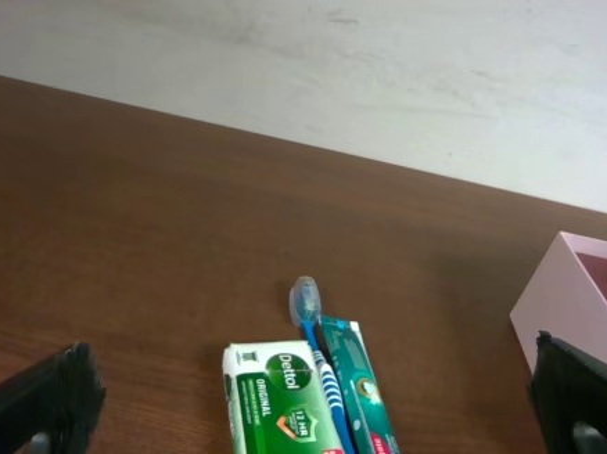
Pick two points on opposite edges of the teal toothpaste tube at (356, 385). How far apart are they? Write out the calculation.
True size ≈ 2.3 cm
Edge pixels: (343, 390), (376, 379)
Size in the image = √((376 − 343)² + (390 − 379)²) = 35 px
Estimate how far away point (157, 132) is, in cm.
56.8
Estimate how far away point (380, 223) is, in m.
0.489
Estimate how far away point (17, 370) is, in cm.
26.0
